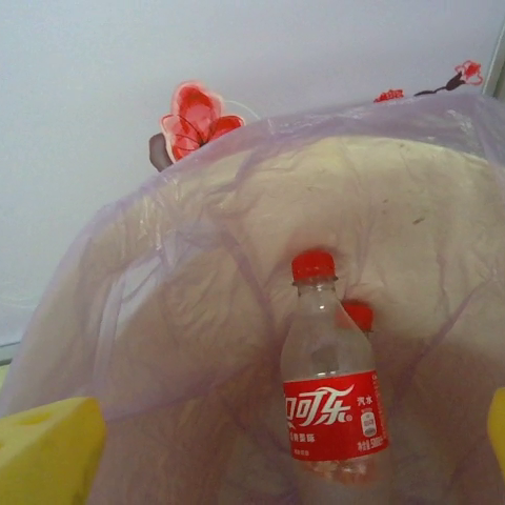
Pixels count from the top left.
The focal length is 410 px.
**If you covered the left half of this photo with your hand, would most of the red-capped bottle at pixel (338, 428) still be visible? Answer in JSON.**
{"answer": "yes"}

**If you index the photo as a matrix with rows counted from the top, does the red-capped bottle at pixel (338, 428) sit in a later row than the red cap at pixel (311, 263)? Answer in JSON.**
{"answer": "yes"}

